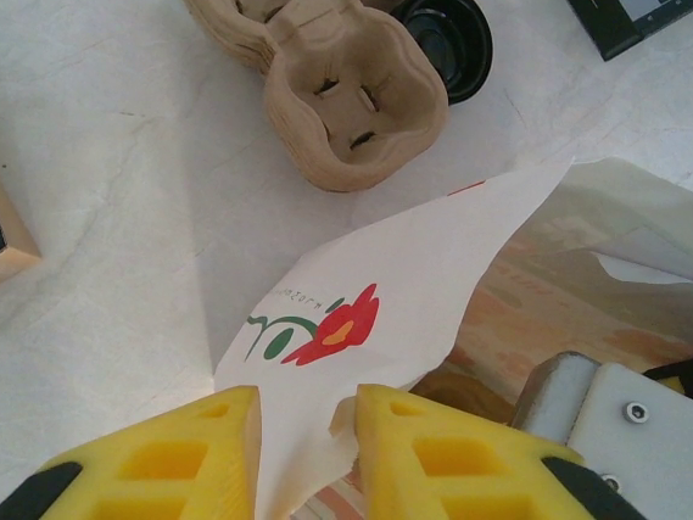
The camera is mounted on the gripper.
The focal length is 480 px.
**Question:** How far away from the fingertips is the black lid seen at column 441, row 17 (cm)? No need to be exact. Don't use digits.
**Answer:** Thirty-seven centimetres.

